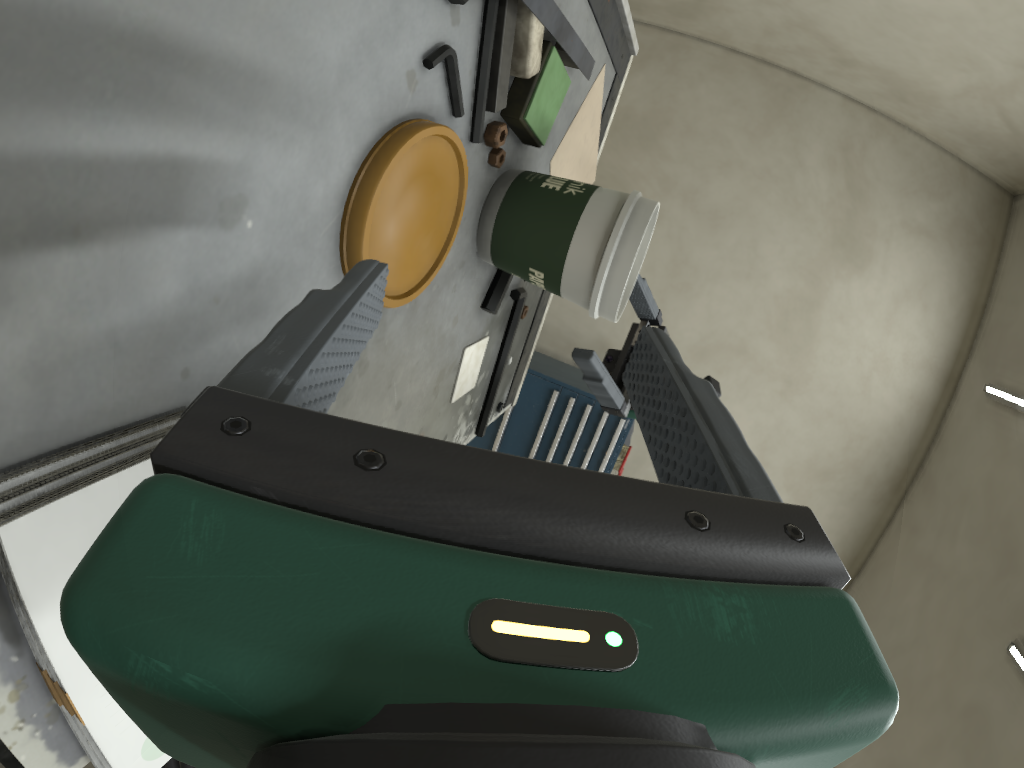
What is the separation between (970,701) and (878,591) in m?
1.205

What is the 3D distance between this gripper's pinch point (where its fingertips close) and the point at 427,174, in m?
0.156

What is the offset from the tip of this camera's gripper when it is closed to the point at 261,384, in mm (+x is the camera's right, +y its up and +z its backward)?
(-49, -23, 92)

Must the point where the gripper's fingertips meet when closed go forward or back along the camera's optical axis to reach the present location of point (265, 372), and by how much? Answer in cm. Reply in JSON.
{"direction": "back", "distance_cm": 8.8}

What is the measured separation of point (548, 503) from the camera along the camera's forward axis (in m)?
0.070

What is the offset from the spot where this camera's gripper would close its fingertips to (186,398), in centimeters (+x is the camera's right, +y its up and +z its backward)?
(-14.3, -2.9, -0.8)

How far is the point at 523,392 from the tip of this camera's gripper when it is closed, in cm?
251.4

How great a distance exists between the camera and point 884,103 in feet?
6.722

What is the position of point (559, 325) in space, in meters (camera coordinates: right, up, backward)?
(0.287, 0.353, -3.039)

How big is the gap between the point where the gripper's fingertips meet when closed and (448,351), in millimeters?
303

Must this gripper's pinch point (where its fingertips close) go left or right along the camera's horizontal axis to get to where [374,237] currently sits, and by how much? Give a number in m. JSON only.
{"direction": "left", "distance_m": 0.076}

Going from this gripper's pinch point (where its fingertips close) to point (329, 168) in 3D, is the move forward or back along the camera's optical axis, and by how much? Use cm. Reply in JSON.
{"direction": "forward", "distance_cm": 3.8}

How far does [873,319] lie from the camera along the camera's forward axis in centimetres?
245.0

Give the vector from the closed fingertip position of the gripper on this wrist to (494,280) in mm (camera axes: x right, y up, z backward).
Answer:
(-18, 84, -329)

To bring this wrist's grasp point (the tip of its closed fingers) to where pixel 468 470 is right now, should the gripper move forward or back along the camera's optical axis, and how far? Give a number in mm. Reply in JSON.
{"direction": "back", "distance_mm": 112}

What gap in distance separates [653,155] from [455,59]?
2.799 m

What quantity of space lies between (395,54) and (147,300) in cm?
17.4

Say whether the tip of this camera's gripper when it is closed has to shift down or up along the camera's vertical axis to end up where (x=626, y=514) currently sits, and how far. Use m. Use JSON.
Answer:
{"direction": "down", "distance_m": 0.042}

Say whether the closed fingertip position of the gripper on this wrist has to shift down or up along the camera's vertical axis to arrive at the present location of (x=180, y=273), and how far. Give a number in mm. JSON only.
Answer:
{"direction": "up", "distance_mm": 20}

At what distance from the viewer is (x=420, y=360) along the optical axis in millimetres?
427
